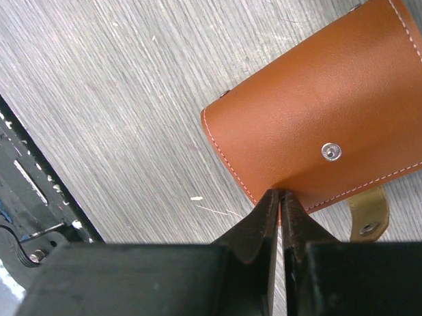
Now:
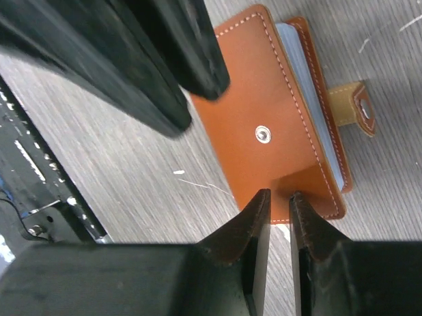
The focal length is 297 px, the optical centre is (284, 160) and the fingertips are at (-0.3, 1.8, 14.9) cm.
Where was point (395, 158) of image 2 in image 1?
out of view
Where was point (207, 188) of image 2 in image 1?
[228, 215]
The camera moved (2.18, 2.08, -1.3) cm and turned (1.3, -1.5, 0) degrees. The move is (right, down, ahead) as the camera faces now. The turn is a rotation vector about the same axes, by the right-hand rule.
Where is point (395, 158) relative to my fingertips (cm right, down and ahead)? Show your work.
Same point in image 1: out of view, so can't triangulate
Depth ≈ 17.0 cm
Right of the camera = (x - centre x) · depth / focal length = (395 - 284) · 17.0 / 297 = 6.4 cm
Down from the camera = (y - centre y) · depth / focal length = (158 - 160) · 17.0 / 297 = -0.1 cm
From the fingertips = (right, down, depth) - fingertips = (6.4, -0.1, 17.0) - (-0.3, 1.8, 14.9) = (6.7, -1.9, 2.1) cm
Between the fingers? no
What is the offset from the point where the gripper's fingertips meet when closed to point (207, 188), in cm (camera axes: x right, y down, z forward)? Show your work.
Same point in image 1: (228, 215)
Lens distortion: small
Without the rotation = (228, 215) rotated by (-1.3, 1.5, 0) degrees = (236, 222)
Disparity in y = 222 - 188 = 34 px
Pixels from centre = 222 - 160 = 62 px
Depth = (focal length · move down - pixels from centre · move ahead) / disparity = (297 · 2.08 - 62 · (-1.3)) / 34 = (617.76 - (-80.6)) / 34 = 698.36 / 34 = 20.5 cm
Right of the camera = (x - centre x) · depth / focal length = (207 - 284) · 20.5 / 297 = -5.3 cm
Down from the camera = (y - centre y) · depth / focal length = (188 - 160) · 20.5 / 297 = 1.9 cm
From the fingertips = (right, down, depth) - fingertips = (-5.3, 1.9, 20.5) - (-0.3, 1.8, 14.9) = (-5.0, 0.1, 5.6) cm
Between the fingers? no
